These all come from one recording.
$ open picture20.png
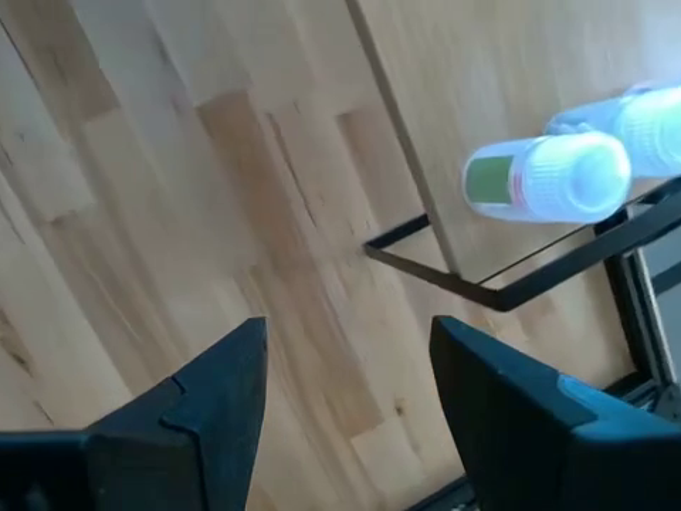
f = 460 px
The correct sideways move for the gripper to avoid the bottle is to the left.
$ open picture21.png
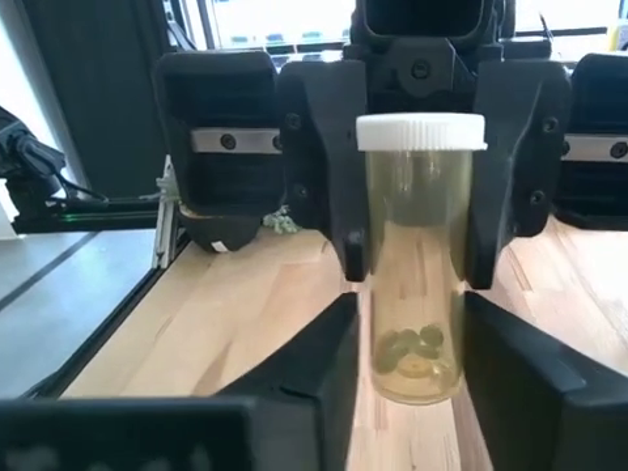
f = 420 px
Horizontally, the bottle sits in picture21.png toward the right.
